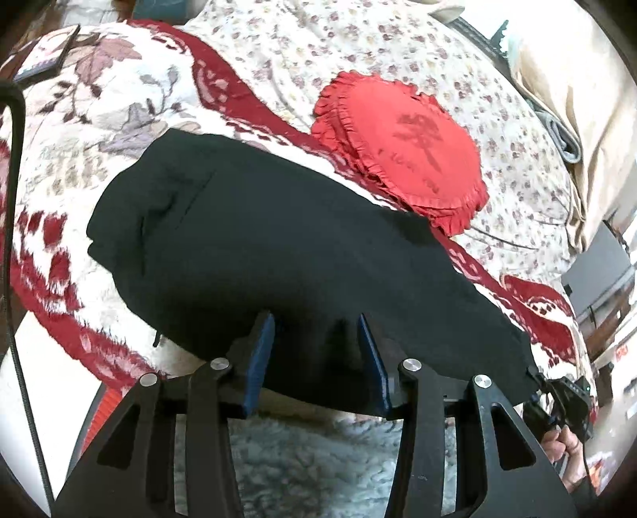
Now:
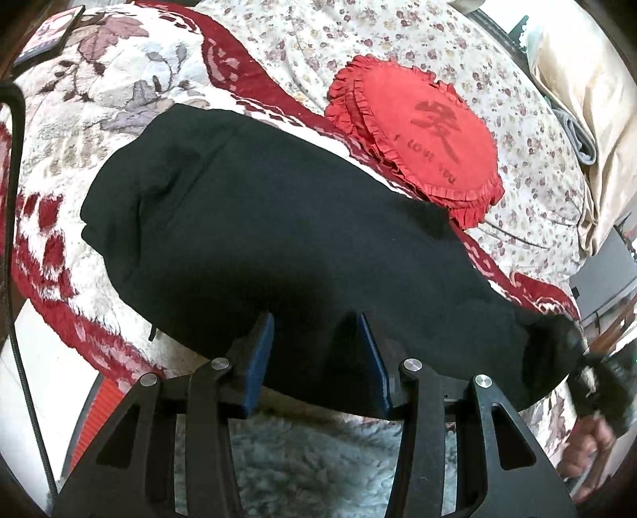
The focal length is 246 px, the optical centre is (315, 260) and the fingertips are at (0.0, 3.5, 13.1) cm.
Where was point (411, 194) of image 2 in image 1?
[396, 206]
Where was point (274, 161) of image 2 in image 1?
[262, 181]
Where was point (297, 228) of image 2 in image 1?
[291, 240]
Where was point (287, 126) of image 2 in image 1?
[274, 146]
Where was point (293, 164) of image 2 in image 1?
[279, 184]
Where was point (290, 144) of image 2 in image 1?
[278, 165]
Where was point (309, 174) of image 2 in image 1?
[294, 192]
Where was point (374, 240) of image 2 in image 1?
[362, 250]
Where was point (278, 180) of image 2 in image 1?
[269, 198]
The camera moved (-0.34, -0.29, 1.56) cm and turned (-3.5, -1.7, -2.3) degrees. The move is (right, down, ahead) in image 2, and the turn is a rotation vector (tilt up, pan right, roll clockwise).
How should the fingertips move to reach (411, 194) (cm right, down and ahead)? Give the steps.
In image 1: (396, 206)
Lens distortion: small
Without the rotation = (396, 206) rotated by (3.5, 1.7, 2.3) degrees = (408, 193)
Parallax in x = 408 - 411 = -3 px, too small to triangulate
Estimated depth: about 32.3 cm
Right of the camera: about 13.7 cm
Down from the camera: about -9.4 cm
From the fingertips = (right, down, depth) - fingertips = (13.7, -9.4, 32.3) - (0.0, 3.5, 13.1) = (13.7, -12.9, 19.2) cm
Is that point where the fingertips would close? no
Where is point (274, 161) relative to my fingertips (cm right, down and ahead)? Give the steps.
In image 1: (262, 181)
Lens distortion: small
Without the rotation = (262, 181) rotated by (3.5, 1.7, 2.3) degrees = (272, 163)
Parallax in x = 272 - 274 = -2 px, too small to triangulate
Estimated depth: about 15.2 cm
Right of the camera: about -2.7 cm
Down from the camera: about -6.6 cm
From the fingertips = (right, down, depth) - fingertips = (-2.7, -6.6, 15.2) - (0.0, 3.5, 13.1) = (-2.7, -10.1, 2.1) cm
Is that point where the fingertips would close? no
